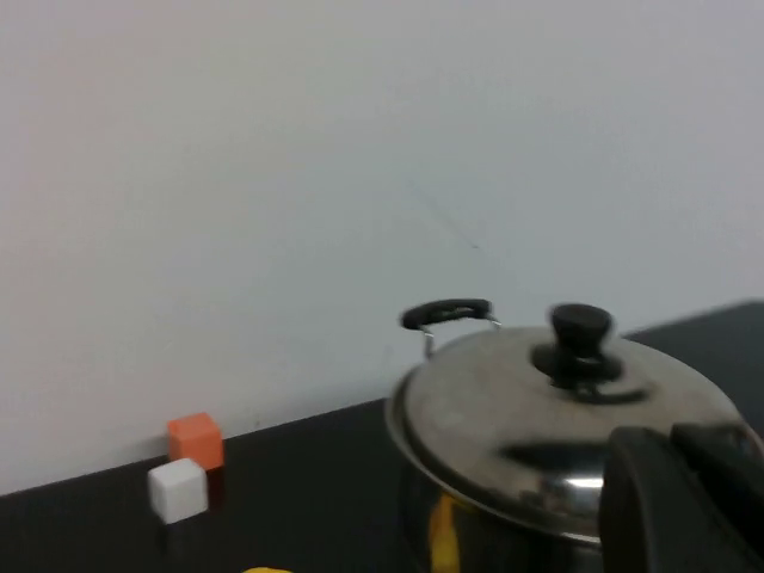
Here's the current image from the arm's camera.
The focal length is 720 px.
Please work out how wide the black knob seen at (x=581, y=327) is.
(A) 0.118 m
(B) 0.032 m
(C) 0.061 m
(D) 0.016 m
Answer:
B
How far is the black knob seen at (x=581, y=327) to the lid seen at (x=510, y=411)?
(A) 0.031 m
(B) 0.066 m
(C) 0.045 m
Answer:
B
